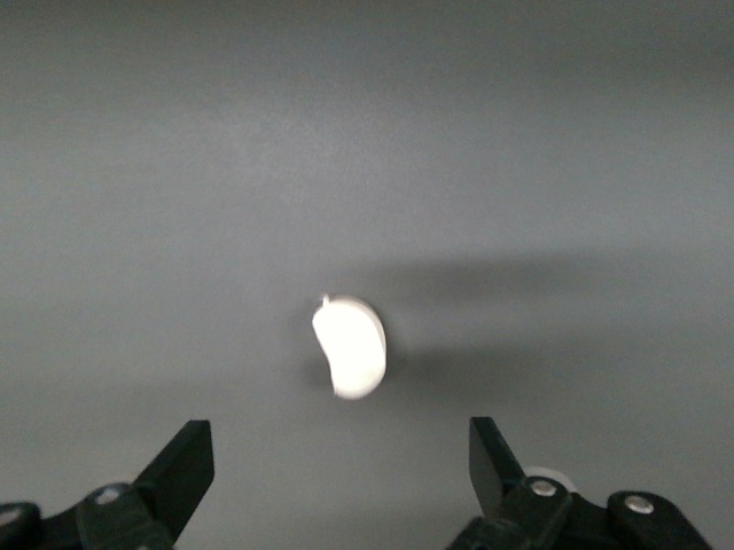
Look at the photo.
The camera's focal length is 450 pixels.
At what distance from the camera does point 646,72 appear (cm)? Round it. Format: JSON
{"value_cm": 29}

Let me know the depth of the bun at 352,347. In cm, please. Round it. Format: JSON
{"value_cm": 29}

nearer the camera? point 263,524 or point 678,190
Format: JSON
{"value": "point 678,190"}

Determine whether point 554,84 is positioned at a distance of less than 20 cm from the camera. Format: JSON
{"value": false}

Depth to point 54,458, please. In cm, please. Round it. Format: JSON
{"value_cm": 34}

